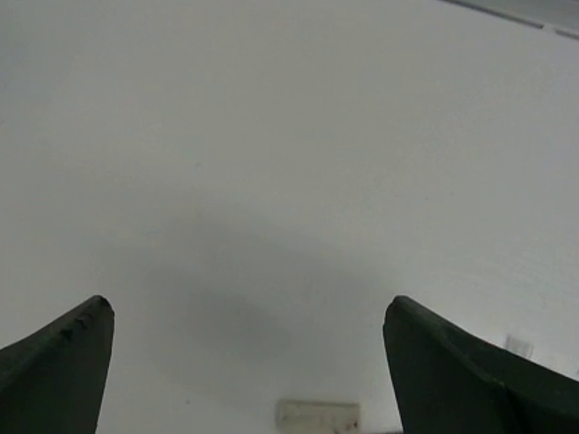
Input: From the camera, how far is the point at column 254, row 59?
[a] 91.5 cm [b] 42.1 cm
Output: b
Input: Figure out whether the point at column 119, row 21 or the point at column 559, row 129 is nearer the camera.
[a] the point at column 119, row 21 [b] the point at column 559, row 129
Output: b
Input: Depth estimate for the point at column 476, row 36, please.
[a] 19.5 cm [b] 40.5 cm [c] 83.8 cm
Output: b
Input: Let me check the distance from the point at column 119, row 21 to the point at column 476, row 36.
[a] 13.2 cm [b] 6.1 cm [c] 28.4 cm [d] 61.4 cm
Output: c
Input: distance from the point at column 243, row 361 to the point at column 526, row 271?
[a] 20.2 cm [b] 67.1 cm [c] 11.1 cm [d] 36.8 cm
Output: a
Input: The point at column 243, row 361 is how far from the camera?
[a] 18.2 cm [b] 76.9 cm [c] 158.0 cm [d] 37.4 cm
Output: d
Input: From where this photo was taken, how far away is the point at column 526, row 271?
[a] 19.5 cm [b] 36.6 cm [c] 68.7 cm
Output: b
